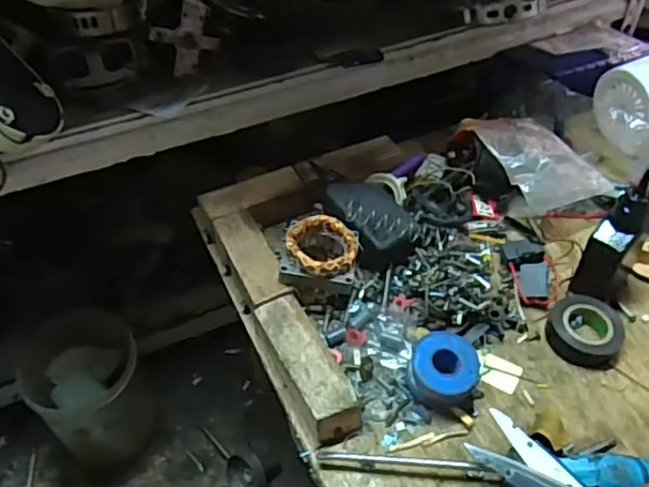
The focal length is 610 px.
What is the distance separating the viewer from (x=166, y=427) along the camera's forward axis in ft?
2.749

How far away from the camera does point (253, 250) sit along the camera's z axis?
57.9cm

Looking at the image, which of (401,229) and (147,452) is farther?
(147,452)

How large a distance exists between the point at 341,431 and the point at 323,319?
11.5 centimetres

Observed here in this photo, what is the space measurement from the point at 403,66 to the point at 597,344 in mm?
392

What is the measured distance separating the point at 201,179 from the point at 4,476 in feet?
1.578

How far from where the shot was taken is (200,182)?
925mm

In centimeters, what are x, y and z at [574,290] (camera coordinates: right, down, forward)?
(23.8, 4.5, 58.4)

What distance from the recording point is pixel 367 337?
0.543m

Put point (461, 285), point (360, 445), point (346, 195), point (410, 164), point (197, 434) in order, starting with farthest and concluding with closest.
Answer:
point (197, 434) > point (410, 164) > point (346, 195) > point (461, 285) > point (360, 445)

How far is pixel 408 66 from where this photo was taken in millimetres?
740

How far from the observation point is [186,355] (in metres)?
0.907

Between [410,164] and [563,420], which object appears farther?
[410,164]

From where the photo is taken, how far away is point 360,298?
1.872 feet

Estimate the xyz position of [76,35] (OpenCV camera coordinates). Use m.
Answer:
(-0.241, -0.201, 0.595)

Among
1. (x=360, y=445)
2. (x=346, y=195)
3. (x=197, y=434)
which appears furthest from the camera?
(x=197, y=434)

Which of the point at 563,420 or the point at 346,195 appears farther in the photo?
the point at 346,195

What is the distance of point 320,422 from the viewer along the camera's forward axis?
470 mm

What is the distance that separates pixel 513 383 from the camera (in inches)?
20.41

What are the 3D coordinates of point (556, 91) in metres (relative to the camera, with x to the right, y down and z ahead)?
(0.262, -0.172, 0.696)

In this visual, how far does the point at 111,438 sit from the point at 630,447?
56.9cm

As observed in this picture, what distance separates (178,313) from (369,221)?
1.362 feet

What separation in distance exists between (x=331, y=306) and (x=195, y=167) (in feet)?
1.410
